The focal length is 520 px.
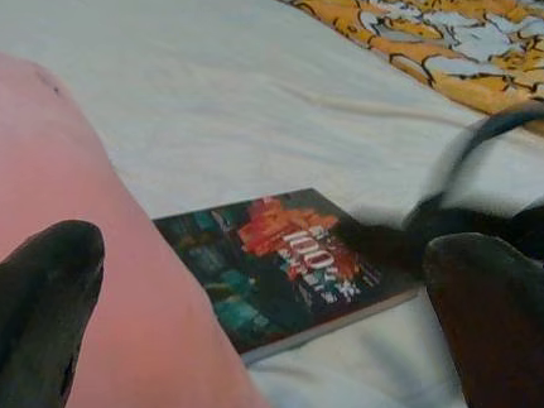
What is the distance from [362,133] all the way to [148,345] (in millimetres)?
474

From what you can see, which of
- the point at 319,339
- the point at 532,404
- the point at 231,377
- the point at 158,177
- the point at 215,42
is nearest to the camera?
the point at 532,404

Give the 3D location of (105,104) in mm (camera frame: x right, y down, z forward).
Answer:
(-197, -117, 587)

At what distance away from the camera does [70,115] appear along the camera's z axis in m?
0.326

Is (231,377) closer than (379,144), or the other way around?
(231,377)

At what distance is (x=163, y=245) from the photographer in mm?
277

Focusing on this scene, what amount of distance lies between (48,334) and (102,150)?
26.4 cm

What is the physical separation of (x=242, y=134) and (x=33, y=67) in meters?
0.258

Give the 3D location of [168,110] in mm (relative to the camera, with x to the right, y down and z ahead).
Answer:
(-123, -110, 598)

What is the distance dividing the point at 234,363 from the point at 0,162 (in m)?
0.150

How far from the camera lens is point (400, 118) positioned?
68.7 centimetres

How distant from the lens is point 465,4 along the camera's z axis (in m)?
1.183

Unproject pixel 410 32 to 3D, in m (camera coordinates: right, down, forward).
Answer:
(0.253, -0.315, 0.957)

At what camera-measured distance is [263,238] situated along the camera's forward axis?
426mm

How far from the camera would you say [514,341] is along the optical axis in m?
0.078

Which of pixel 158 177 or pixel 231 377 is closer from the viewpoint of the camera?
pixel 231 377

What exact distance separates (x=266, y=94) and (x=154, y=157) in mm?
225

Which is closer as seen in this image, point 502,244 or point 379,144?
point 502,244

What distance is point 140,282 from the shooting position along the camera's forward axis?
23.5 cm

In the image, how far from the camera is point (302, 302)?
37.7cm

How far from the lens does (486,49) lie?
94.2cm

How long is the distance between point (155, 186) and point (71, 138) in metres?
0.180

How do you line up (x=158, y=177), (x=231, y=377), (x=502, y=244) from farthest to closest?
(x=158, y=177)
(x=231, y=377)
(x=502, y=244)
